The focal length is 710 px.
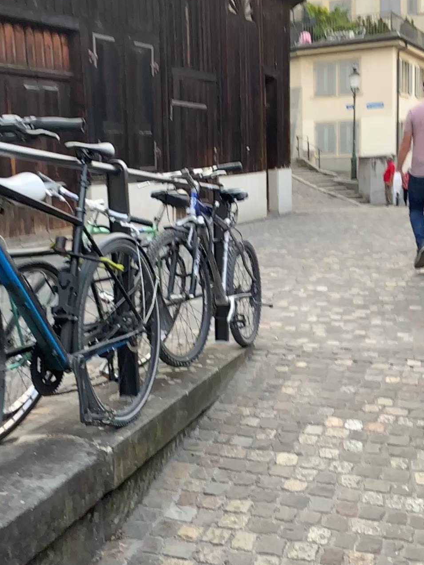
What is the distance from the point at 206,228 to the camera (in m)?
4.02

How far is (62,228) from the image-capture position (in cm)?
238

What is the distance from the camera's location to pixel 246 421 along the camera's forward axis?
3.38m

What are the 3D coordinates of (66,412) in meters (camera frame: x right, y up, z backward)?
(-0.55, -0.49, -2.72)

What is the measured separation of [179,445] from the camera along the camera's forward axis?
317 centimetres

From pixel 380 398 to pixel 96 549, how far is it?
5.62ft

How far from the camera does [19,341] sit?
2.10 metres

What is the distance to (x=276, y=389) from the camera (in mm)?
3774

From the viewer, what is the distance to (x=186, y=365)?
3.45 meters

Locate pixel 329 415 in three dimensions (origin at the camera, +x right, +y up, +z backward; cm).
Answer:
(56, -64, -341)

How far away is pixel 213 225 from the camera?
4.05 meters

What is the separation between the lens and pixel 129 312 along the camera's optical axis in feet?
9.11

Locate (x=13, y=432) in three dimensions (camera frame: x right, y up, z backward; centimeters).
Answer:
(-67, -51, -242)

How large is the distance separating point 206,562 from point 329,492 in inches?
24.4
